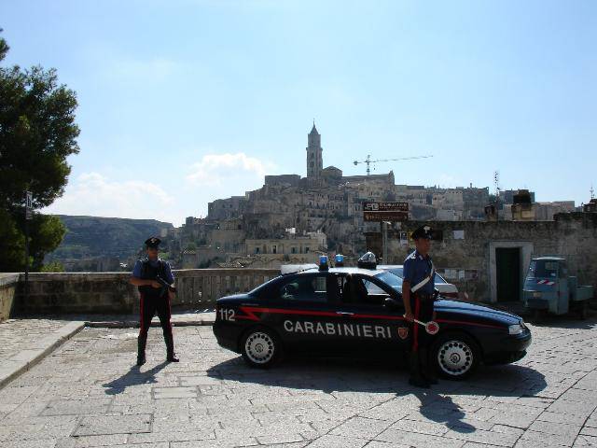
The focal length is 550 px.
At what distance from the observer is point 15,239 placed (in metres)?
16.8

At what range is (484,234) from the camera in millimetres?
15594

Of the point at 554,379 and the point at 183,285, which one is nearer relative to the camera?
the point at 554,379

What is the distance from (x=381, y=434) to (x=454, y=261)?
11500 mm

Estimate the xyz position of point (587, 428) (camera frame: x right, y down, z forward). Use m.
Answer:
(2.61, 1.85, 4.94)

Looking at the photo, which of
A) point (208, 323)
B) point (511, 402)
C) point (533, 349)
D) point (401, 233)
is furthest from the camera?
point (401, 233)

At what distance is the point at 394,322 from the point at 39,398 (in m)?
4.31

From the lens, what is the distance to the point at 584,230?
15664 mm

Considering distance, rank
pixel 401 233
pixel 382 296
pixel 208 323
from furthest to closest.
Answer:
pixel 401 233
pixel 208 323
pixel 382 296

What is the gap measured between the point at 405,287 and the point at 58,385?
14.4 feet

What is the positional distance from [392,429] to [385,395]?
130 cm

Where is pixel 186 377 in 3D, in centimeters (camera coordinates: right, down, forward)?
(-145, 199, 706)

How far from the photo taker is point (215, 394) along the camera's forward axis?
247 inches

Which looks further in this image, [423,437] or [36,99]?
[36,99]

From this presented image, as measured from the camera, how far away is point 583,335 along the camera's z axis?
1059 centimetres

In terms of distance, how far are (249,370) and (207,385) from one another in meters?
0.97

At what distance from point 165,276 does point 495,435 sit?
512 centimetres

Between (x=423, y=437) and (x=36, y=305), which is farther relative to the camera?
(x=36, y=305)

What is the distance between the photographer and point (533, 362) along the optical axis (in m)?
7.88

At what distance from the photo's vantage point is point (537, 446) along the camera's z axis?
450 cm

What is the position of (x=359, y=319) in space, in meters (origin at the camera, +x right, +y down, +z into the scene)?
(0.81, 1.26, 7.21)

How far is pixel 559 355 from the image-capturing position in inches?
333

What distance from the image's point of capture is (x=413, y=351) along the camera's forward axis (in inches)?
264
